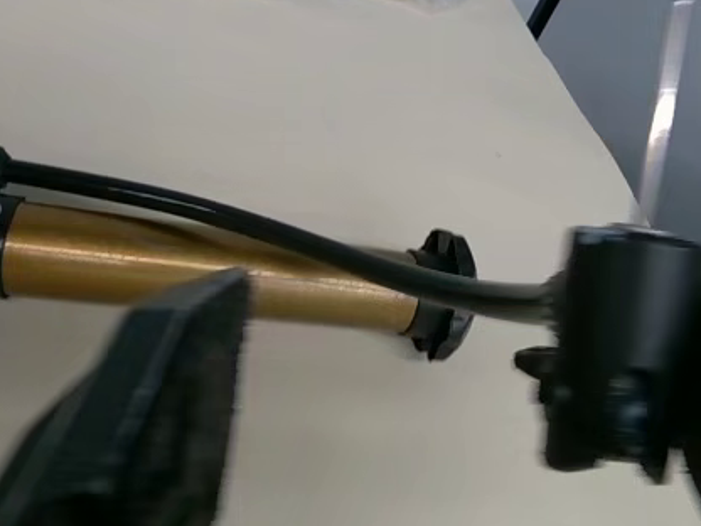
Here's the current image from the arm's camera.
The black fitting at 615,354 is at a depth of 7.9 cm.
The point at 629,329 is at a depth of 7.9 cm.
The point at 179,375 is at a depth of 7.1 cm.
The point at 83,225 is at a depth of 17.5 cm.
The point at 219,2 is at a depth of 38.3 cm.
